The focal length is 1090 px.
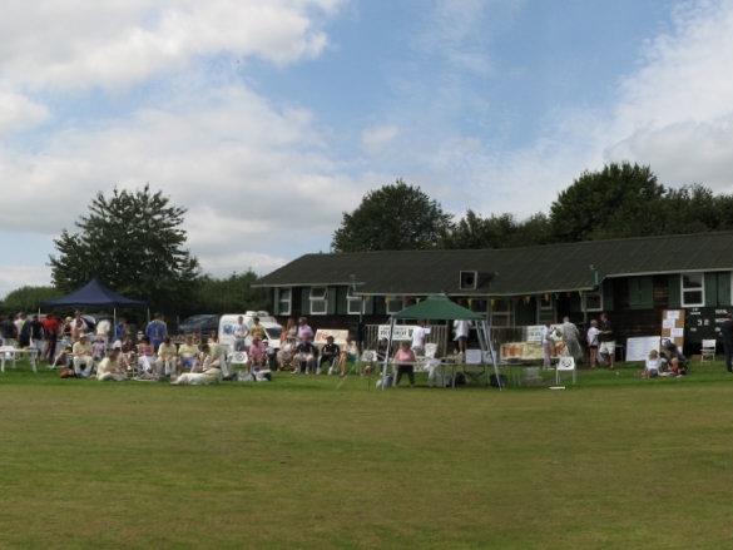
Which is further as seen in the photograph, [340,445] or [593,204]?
[593,204]

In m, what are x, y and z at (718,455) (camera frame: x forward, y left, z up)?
(12.27, -3.84, -1.98)

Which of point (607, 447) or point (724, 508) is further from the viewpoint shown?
point (607, 447)

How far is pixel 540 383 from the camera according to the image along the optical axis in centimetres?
2516

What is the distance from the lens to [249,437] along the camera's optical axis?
13452 mm

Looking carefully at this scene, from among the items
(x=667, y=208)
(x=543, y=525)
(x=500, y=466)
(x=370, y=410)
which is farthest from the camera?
(x=667, y=208)

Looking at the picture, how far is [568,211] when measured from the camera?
208 ft

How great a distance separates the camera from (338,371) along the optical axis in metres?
29.7

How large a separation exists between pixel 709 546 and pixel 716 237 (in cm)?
3281

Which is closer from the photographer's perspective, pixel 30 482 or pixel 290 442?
pixel 30 482

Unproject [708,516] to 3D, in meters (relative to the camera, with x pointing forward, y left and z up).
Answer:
(8.91, -2.71, -1.93)

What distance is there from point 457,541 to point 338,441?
5.42 metres

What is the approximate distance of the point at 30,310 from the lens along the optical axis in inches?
2440

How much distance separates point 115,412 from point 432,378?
9.67 m

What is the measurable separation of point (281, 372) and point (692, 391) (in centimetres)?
1216

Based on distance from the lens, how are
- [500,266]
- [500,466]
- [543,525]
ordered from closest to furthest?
[543,525], [500,466], [500,266]

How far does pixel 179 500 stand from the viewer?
9.20 meters

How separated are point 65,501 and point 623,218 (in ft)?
166

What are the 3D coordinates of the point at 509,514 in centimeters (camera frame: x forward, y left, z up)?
(897, -115, -194)

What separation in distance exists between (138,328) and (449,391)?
34.8 metres

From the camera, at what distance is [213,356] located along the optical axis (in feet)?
80.1

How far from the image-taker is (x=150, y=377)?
2493cm

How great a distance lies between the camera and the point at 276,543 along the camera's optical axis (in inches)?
308
